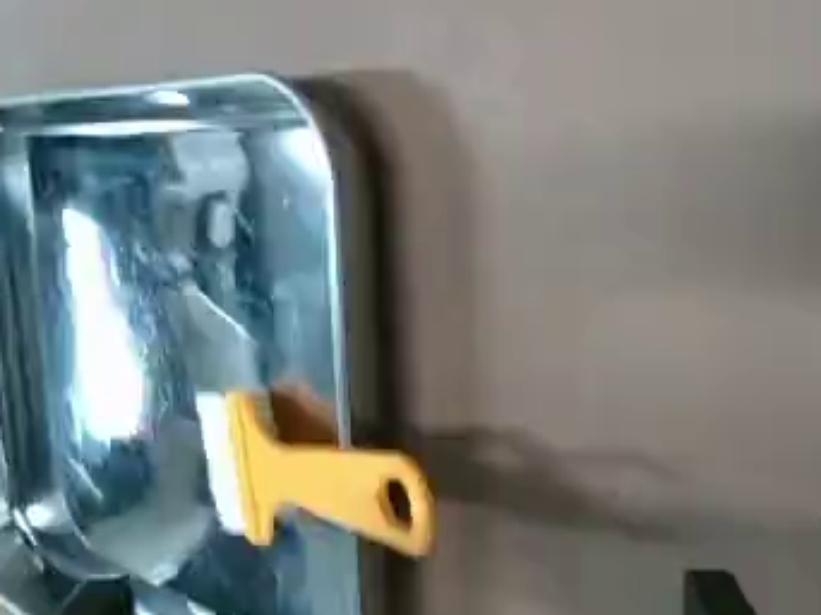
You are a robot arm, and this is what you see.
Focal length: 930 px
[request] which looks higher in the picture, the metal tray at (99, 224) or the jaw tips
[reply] The metal tray at (99, 224)
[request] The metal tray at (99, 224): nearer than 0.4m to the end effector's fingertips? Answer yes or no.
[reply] Yes
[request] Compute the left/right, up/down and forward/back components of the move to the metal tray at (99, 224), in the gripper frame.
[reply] 0.122m to the left, 0.044m up, 0.177m forward
